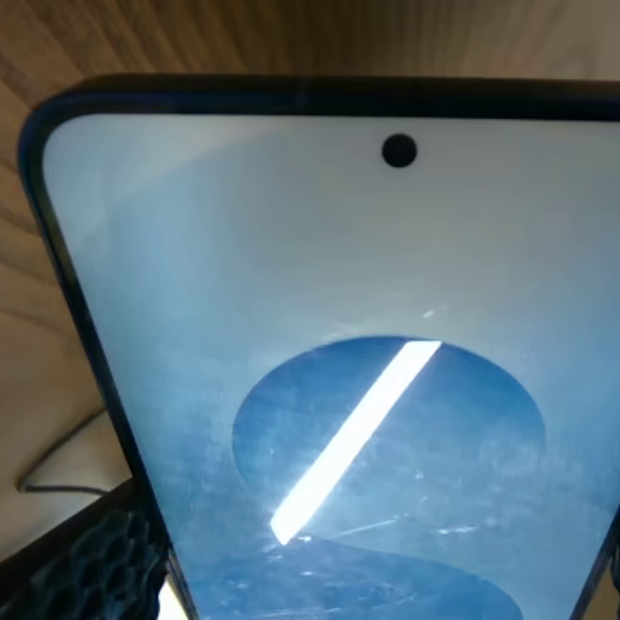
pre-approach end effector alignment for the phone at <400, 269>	Right 0.00 m, up 0.05 m
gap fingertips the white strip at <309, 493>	0.02 m
